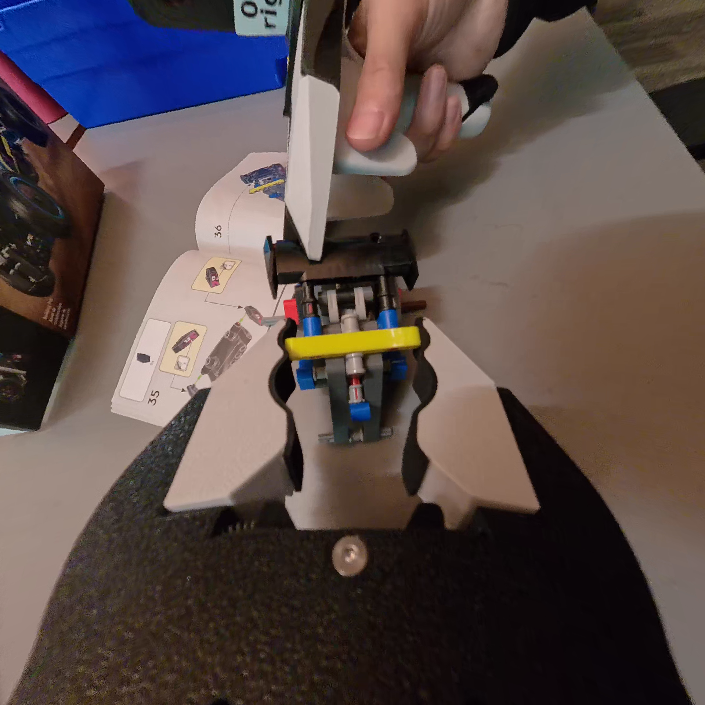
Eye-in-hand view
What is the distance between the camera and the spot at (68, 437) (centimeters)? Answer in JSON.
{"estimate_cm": 19.2}
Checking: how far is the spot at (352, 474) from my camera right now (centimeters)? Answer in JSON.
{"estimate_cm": 15.4}
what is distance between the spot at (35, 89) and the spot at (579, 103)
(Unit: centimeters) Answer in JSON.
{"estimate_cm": 61.4}
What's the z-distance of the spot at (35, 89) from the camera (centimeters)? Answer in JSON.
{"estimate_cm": 37.3}
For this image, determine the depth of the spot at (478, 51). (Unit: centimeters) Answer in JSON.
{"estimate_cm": 16.0}
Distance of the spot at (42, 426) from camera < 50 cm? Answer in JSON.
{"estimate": true}
